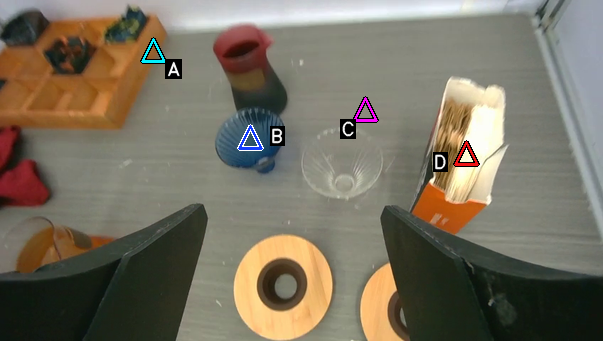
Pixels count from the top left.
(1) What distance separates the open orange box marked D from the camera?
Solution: 30.4 cm
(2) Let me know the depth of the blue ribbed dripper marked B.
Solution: 44.3 cm
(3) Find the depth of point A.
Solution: 63.4 cm
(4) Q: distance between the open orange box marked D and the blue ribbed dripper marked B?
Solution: 27.5 cm
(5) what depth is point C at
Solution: 49.3 cm
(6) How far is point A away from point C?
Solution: 45.7 cm
